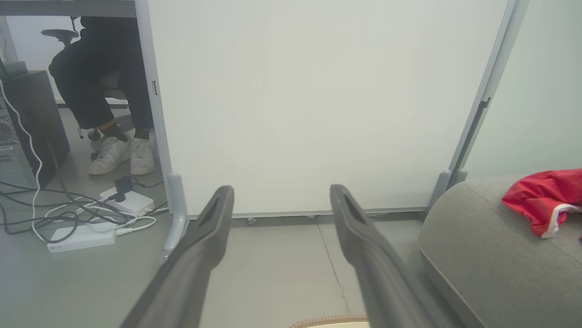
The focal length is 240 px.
Query: Estimate depth: the spot at pixel x=103, y=119. A rough figure will do.
Result: Roughly 1147 mm from the viewpoint.
Query: The spot at pixel x=158, y=27: more than 1100 mm from the lens or not?
Result: no
Query: Give me the range from the camera to the spot at pixel x=46, y=106. A rough figure will do.
Result: 1144 mm.
Query: how far is the spot at pixel x=46, y=106 from the spot at pixel x=74, y=139 in real life
A rough figure will do.
Result: Around 478 mm, point to point.
Query: Which of the spot at pixel x=74, y=139 or the spot at pixel x=97, y=122 is the shorter distance from the camera?
Result: The spot at pixel x=97, y=122 is closer to the camera.
Query: Is the spot at pixel x=507, y=144 nearer than 2000 mm to the camera or not?
Result: yes
Query: What's the camera's distance to the spot at pixel x=490, y=224? A rough figure will do.
Result: The depth is 491 mm.
Query: How far is the spot at pixel x=97, y=122 away from the spot at pixel x=103, y=119? A rough figure will do.
Result: It's about 32 mm.
